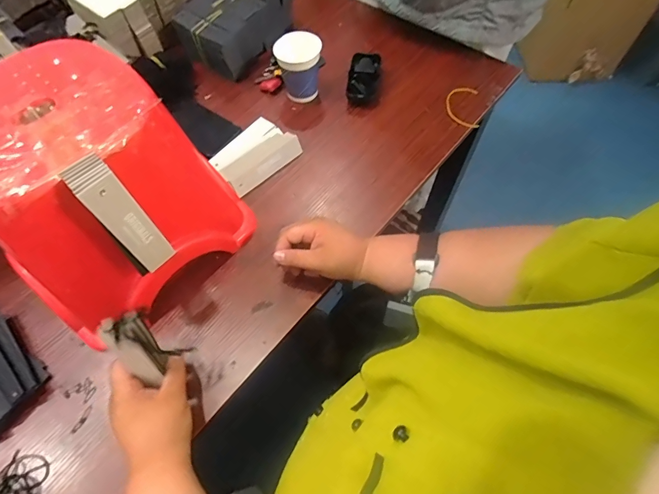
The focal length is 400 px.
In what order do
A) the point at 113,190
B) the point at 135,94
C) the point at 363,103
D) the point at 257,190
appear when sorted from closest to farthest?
the point at 113,190 → the point at 135,94 → the point at 257,190 → the point at 363,103

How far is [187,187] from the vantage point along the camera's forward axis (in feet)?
1.448

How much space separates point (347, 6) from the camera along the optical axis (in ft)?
2.764

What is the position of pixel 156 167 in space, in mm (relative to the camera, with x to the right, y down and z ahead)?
(-175, -80, 401)

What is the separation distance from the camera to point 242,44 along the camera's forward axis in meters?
0.674

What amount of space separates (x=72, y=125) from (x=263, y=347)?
0.305 meters

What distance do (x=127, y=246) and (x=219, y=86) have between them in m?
0.455

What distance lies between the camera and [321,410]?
41.3 cm

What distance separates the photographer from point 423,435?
23.8 centimetres

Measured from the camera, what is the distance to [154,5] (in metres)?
0.689

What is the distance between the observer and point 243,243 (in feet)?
1.826

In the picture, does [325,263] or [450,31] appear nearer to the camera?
[325,263]

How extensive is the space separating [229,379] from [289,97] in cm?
47.9

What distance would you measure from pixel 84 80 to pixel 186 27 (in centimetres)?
35.0

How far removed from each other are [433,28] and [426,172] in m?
0.303

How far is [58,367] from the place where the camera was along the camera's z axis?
1.566 ft

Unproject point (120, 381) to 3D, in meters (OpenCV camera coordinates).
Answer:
(-0.210, 0.135, 0.399)

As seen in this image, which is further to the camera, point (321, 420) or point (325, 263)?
point (325, 263)

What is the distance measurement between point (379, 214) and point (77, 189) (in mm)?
408

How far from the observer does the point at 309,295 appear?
1.694ft

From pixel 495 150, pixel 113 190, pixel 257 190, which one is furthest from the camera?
pixel 495 150

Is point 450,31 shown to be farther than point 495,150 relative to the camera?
No

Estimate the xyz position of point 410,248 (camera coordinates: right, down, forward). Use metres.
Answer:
(0.095, 0.002, 0.469)
